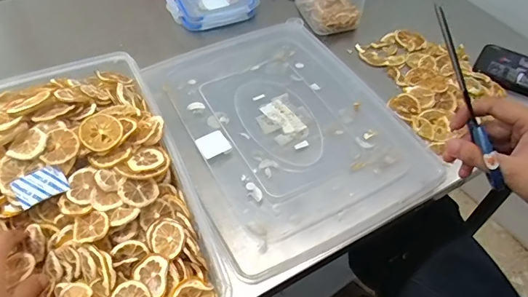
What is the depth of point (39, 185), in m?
0.40
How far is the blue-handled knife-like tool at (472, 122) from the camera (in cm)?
36.0
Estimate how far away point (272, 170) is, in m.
0.53
